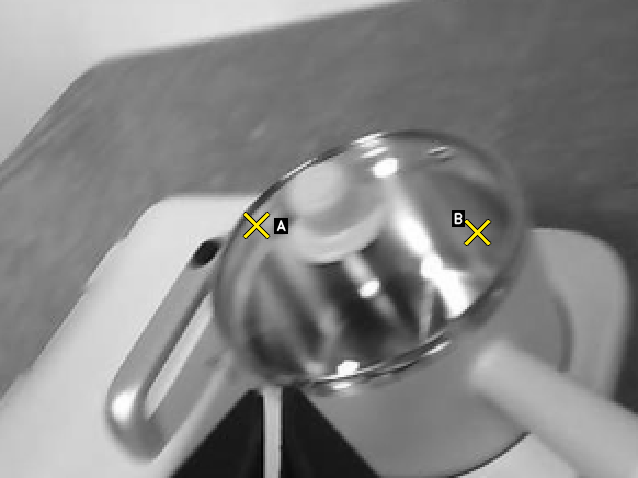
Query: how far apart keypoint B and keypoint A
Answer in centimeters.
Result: about 11.7cm
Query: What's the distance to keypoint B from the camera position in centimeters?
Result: about 37.1cm
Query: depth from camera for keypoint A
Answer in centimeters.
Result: about 41.3cm
